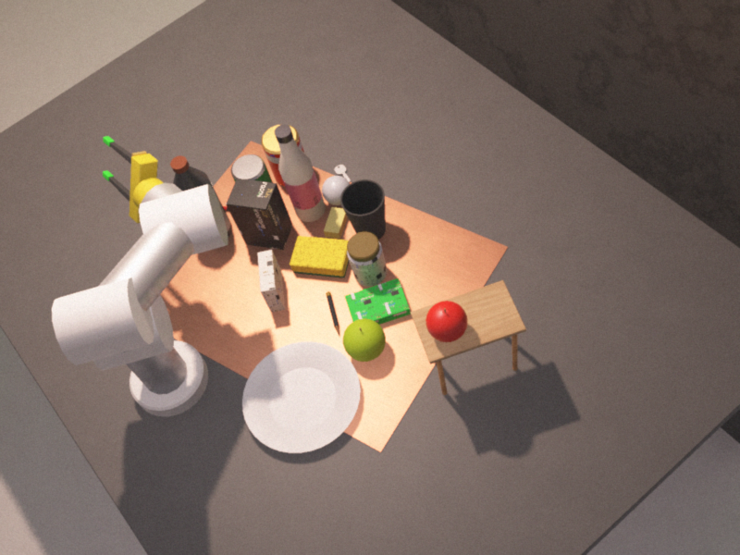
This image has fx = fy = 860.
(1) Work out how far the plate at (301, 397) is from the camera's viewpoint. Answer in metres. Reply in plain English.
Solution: The z-distance from the camera to the plate at (301, 397) is 1.46 m.
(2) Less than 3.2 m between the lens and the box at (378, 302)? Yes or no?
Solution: Yes
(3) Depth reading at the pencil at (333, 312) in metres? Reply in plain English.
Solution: The pencil at (333, 312) has a depth from the camera of 1.54 m.
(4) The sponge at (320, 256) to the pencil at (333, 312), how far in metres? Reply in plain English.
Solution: The sponge at (320, 256) and the pencil at (333, 312) are 0.11 m apart.
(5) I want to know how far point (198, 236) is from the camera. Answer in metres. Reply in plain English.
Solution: In camera coordinates, point (198, 236) has a depth of 1.32 m.
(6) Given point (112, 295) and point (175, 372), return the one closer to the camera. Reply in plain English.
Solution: Between point (112, 295) and point (175, 372), the one closer to the camera is point (112, 295).
